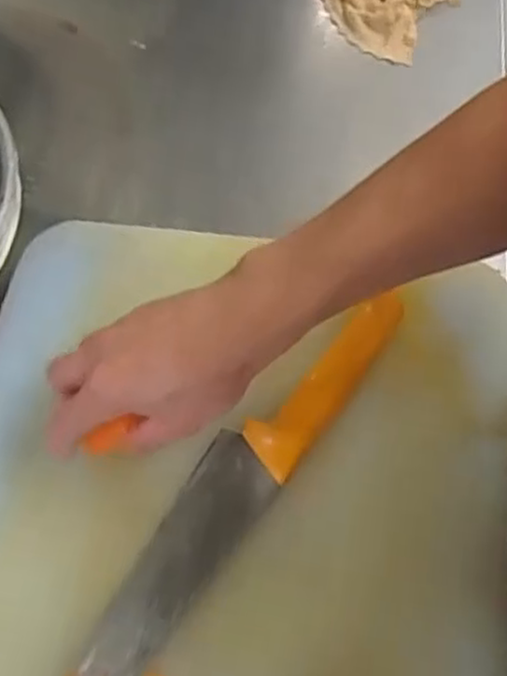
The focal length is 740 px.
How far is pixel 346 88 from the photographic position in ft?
2.001

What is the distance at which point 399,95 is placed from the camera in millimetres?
603

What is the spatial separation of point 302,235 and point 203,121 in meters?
0.296

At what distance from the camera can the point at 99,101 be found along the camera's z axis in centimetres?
64.5

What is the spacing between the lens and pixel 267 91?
62.1 centimetres

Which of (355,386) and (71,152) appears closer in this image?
(355,386)

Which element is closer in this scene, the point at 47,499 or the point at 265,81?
the point at 47,499

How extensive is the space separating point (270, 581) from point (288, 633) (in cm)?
2.7

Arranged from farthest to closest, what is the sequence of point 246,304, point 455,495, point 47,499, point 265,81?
point 265,81
point 47,499
point 455,495
point 246,304

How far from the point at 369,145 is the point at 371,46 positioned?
86 mm

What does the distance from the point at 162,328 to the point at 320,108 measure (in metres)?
0.309

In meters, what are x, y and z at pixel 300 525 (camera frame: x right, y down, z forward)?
(0.028, 0.102, 0.438)

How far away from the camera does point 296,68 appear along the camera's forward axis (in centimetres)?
61.5

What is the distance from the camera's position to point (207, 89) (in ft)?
2.056

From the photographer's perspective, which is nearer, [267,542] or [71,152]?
[267,542]

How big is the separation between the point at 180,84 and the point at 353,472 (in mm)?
372

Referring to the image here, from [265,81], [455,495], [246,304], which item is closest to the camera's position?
[246,304]

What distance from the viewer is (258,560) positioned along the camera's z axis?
1.424 ft

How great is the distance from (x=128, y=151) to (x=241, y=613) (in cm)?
39.0

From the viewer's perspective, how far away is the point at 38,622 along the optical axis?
1.595 feet

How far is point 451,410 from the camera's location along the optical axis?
444 millimetres

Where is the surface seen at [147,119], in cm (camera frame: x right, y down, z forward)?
(-9.4, -19.4, 63.5)

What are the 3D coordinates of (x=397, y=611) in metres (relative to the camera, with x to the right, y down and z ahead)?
(0.079, 0.143, 0.421)
